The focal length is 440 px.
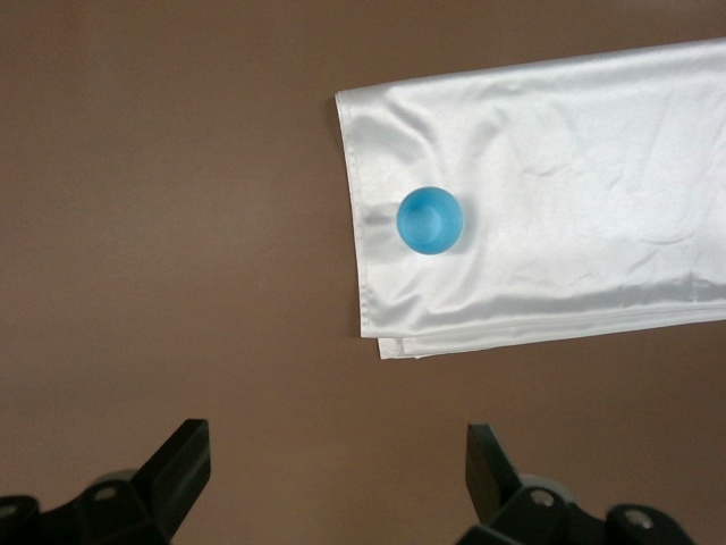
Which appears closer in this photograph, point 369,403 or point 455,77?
point 455,77

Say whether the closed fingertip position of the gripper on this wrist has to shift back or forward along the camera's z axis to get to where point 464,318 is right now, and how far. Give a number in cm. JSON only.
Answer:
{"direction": "forward", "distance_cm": 40.8}

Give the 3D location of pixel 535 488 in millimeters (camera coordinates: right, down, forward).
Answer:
(45, 56, 116)

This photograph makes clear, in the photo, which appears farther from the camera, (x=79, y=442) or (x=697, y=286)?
(x=79, y=442)

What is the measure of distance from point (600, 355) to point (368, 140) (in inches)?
16.41

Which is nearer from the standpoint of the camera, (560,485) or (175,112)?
(175,112)

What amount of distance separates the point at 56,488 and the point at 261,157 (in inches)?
21.56

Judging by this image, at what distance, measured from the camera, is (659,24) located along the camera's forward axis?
54.1 centimetres

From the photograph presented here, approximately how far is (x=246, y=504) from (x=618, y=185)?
0.659 meters

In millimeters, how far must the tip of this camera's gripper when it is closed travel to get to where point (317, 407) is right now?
451

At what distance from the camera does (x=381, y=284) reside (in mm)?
574

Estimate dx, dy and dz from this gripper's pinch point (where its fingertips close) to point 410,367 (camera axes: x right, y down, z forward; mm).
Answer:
(68, 58, 425)

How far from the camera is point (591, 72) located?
1.784ft

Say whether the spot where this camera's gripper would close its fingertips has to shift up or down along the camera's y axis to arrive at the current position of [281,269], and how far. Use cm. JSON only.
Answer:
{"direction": "up", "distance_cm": 7.2}

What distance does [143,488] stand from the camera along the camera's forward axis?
0.376 ft

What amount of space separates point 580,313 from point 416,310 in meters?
0.212

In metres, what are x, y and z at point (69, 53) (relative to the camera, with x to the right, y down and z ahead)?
(-0.380, -0.286, 0.558)

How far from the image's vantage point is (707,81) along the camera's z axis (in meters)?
0.543

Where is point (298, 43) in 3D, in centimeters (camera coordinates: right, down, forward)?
(-8.6, -29.5, 55.2)

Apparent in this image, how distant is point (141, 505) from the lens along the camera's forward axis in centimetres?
10.7

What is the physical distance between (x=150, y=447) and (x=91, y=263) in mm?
265

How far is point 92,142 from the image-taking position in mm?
569

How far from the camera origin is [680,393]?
584 mm

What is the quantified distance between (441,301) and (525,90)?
286mm

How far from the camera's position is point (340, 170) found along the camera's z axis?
0.567m
